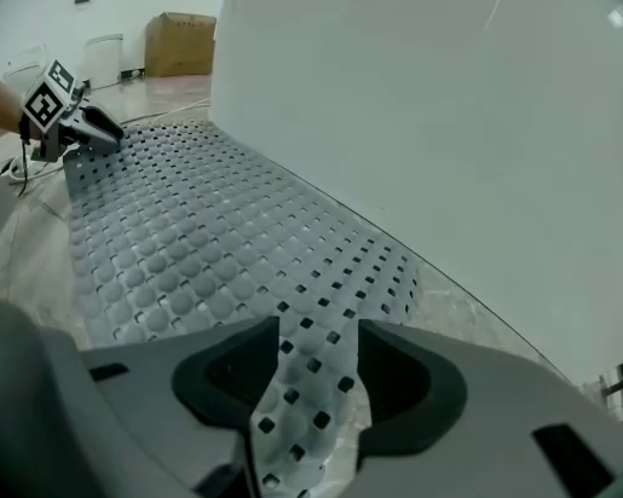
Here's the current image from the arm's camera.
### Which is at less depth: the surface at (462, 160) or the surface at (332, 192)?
Looking at the surface at (462, 160) and the surface at (332, 192), what sits nearer the lens is the surface at (462, 160).

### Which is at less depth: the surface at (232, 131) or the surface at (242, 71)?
Looking at the surface at (232, 131) and the surface at (242, 71), what sits nearer the lens is the surface at (242, 71).

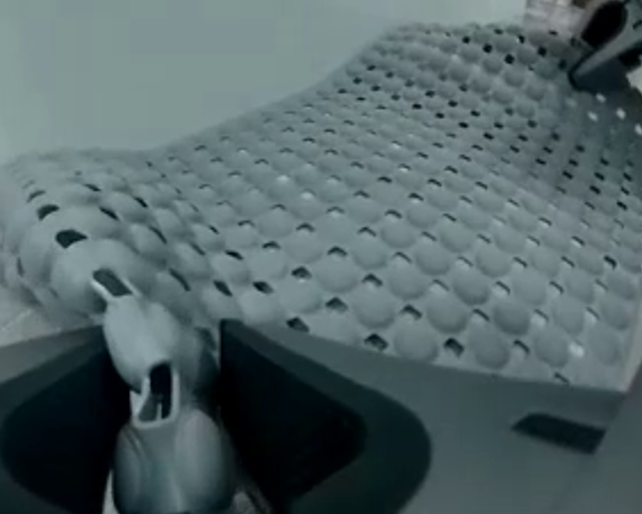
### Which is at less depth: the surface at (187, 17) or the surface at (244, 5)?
Looking at the surface at (187, 17) and the surface at (244, 5), what sits nearer the lens is the surface at (187, 17).

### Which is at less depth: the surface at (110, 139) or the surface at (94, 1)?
Looking at the surface at (110, 139) and the surface at (94, 1), what sits nearer the lens is the surface at (94, 1).

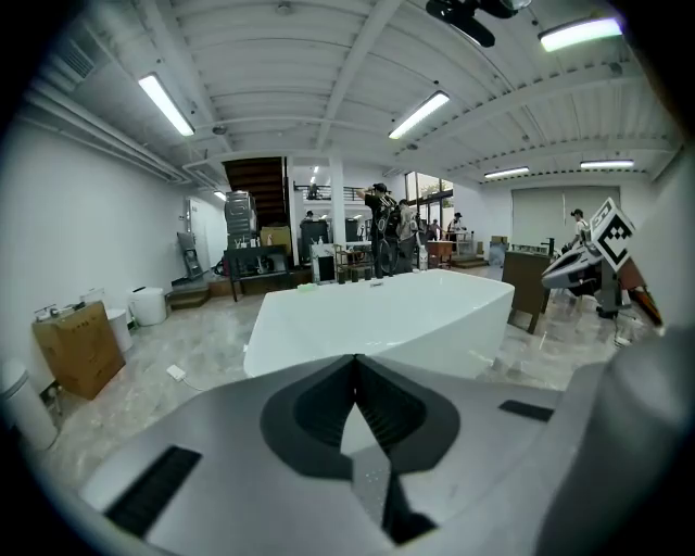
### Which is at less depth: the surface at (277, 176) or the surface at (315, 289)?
Looking at the surface at (277, 176) and the surface at (315, 289), what sits nearer the lens is the surface at (315, 289).

